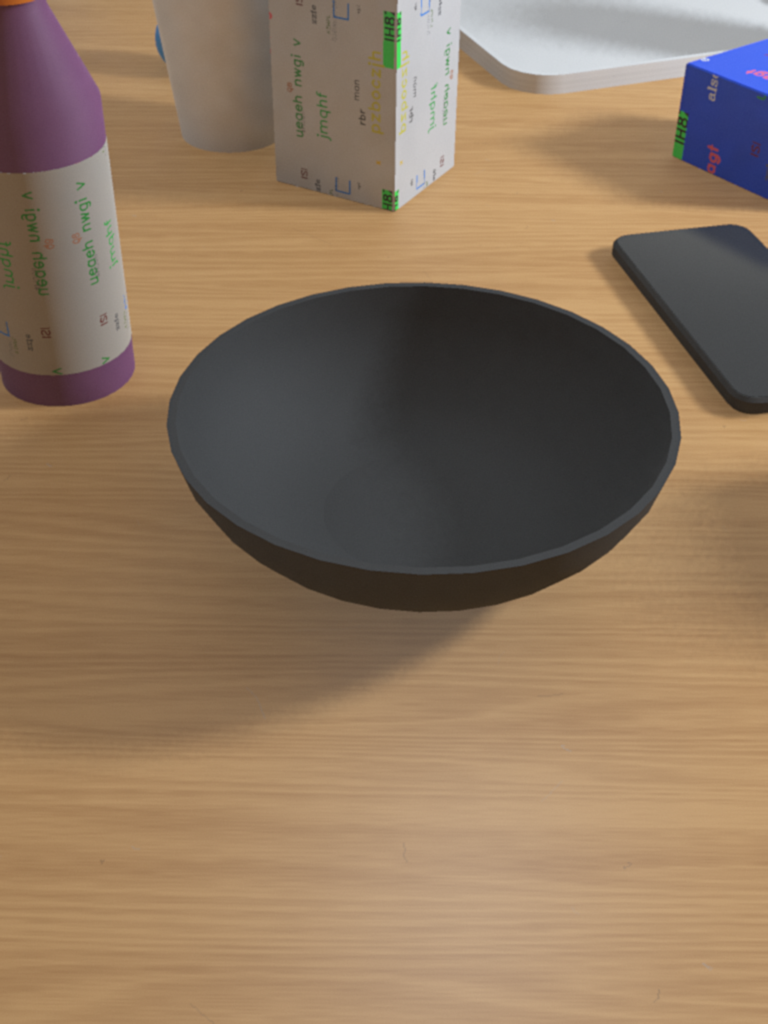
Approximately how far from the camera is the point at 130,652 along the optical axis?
425 millimetres

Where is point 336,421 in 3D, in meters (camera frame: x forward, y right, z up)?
(0.509, -0.018, 0.035)

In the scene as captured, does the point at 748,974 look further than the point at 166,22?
No

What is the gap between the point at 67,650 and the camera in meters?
0.426

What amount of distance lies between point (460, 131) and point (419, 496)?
1.134ft

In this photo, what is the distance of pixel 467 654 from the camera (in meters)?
0.426

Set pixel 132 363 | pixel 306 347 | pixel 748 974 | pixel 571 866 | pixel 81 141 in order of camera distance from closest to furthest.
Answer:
pixel 748 974 → pixel 571 866 → pixel 81 141 → pixel 306 347 → pixel 132 363

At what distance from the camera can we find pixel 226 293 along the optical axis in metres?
0.608

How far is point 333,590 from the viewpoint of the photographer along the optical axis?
0.401m

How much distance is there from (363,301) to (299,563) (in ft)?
0.509

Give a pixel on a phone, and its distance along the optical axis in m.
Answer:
(709, 301), 0.589 m

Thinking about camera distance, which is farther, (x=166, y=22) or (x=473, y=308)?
(x=166, y=22)

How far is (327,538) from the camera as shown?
0.464m

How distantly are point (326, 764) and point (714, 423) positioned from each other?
232mm

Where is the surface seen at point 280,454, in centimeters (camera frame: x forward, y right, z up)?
(49.1, -3.8, 2.1)

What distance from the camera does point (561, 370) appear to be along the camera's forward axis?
502 millimetres

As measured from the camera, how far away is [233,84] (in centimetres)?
70.1

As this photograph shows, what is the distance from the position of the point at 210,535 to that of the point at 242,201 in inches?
10.63
